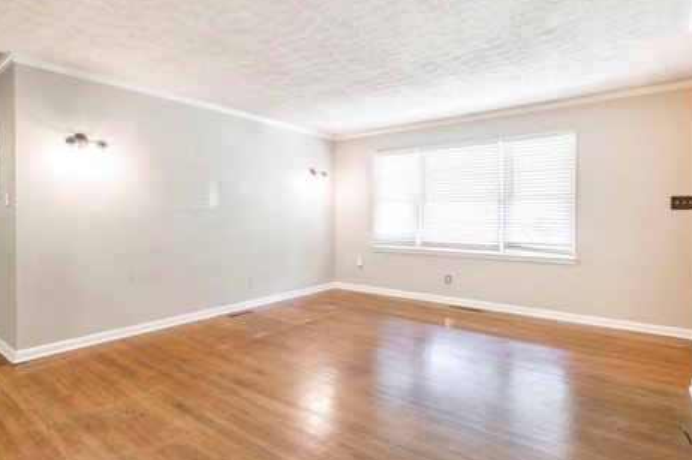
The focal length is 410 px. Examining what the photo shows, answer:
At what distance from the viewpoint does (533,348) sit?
165 inches

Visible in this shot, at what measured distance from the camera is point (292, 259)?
6.23m

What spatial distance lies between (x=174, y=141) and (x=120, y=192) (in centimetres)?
88

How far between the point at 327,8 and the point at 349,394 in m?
2.62

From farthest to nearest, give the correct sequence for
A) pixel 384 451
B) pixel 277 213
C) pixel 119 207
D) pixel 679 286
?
1. pixel 277 213
2. pixel 679 286
3. pixel 119 207
4. pixel 384 451

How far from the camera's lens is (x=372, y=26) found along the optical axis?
2.94 meters

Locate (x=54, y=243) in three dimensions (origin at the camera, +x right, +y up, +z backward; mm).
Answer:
(-2632, -122, -3429)

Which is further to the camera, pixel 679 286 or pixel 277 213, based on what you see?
pixel 277 213

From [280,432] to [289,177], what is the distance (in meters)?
4.20

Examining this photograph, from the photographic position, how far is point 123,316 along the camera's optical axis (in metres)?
4.02

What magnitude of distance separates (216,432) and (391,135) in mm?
5062

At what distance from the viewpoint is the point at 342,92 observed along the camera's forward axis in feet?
14.8

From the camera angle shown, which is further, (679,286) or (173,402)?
(679,286)

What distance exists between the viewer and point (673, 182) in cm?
468

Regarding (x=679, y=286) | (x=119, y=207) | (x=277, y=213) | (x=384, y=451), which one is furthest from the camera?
(x=277, y=213)

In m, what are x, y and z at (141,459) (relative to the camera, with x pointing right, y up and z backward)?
(-1.07, -1.19, -2.09)

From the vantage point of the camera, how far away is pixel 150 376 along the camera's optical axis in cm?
311

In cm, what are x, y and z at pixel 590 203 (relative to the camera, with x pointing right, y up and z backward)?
(272, 32, -506)

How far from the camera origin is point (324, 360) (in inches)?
143

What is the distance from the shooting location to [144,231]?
164 inches

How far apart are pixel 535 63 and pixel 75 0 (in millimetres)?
3683

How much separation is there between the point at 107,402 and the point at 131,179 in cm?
227
